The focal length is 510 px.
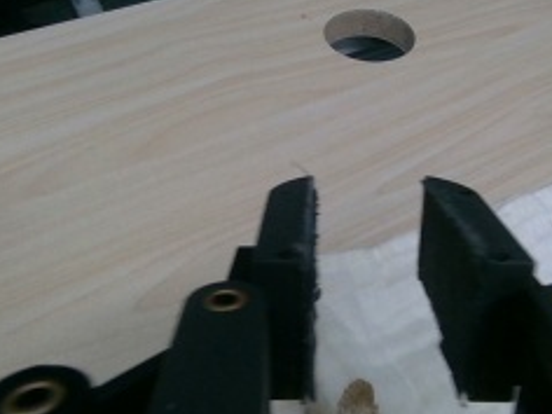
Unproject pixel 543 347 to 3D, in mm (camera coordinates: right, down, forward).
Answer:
(35, 18, 63)

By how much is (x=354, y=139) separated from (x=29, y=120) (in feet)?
0.471

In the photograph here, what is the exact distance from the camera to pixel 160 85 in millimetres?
245

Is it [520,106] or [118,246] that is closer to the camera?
[118,246]

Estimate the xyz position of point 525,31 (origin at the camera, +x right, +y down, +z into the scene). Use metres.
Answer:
(0.141, -0.099, 0.271)

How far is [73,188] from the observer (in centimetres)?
20.8

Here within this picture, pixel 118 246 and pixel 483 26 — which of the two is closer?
pixel 118 246

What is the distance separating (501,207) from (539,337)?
0.474 ft

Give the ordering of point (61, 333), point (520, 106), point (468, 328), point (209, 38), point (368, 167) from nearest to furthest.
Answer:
point (468, 328) → point (61, 333) → point (368, 167) → point (520, 106) → point (209, 38)

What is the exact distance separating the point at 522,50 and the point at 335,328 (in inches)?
7.56

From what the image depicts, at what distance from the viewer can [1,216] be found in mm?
202

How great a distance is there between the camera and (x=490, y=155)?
0.702ft

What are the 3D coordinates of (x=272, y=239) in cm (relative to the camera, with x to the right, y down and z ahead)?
(0.0, 0.5, 8.4)

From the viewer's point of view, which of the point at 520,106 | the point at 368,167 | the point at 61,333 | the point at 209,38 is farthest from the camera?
the point at 209,38

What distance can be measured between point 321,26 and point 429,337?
0.182 m

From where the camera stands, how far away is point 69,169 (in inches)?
8.45

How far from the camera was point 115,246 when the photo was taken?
0.191 metres

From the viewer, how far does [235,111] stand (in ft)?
0.768

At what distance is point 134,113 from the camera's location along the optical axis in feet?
0.769

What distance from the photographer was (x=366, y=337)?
6.55 inches

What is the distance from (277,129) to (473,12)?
15.0cm

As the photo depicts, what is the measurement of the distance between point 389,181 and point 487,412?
0.094 m
